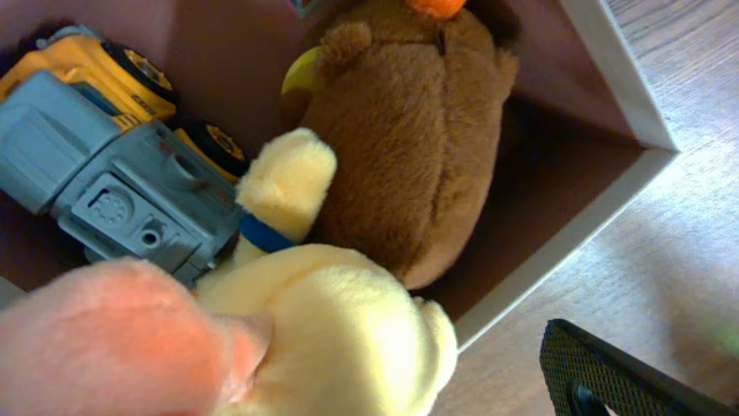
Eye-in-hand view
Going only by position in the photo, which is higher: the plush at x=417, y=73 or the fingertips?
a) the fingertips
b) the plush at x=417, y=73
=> b) the plush at x=417, y=73
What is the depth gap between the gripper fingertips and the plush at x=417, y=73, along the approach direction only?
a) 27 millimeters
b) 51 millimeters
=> b) 51 millimeters
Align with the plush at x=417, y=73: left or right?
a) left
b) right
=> b) right
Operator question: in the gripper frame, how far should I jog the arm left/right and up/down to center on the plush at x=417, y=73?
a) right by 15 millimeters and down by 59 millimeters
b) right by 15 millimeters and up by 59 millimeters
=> b) right by 15 millimeters and up by 59 millimeters
